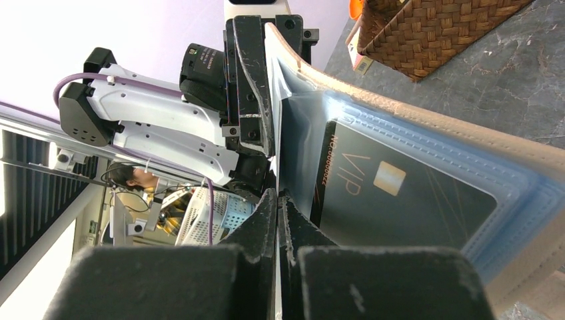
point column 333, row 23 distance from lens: 70.9 cm
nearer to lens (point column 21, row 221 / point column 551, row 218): point column 551, row 218
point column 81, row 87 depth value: 35.3 cm
